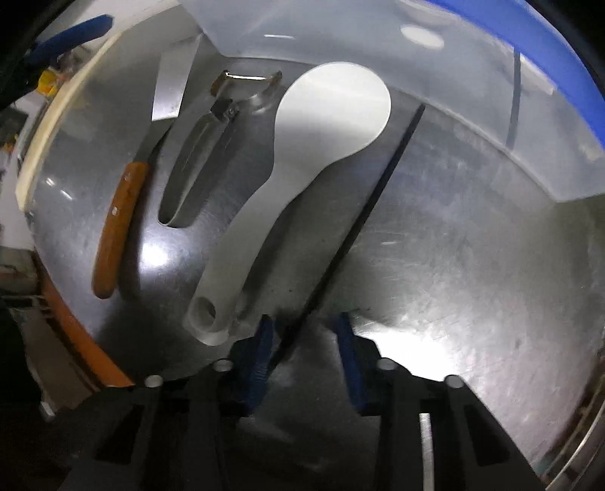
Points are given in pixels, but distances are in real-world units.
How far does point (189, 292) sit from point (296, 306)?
0.235 feet

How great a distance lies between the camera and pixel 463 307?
12.3 centimetres

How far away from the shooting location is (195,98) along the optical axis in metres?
0.158

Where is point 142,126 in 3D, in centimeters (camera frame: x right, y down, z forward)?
(-15.7, -13.0, 16.3)

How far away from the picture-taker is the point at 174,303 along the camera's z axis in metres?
0.142

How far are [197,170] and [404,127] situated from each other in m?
0.153

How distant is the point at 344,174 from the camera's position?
0.459 ft

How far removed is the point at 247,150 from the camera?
0.146 meters

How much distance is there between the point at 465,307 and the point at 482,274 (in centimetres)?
2.6

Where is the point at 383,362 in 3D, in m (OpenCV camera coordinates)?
(0.031, 0.039, 0.076)

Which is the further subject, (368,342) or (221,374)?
(368,342)

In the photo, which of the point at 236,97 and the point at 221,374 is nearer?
the point at 221,374

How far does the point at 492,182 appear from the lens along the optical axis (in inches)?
5.02

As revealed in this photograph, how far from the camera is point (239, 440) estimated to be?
0.127 meters

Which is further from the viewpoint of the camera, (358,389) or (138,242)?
(138,242)

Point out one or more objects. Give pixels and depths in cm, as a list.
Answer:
- wooden-handled knife (117, 223): 13.6 cm
- peeler (200, 159): 14.8 cm
- table chopstick (362, 211): 13.7 cm

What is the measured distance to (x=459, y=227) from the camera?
0.128 meters

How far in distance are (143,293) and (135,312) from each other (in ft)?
0.061
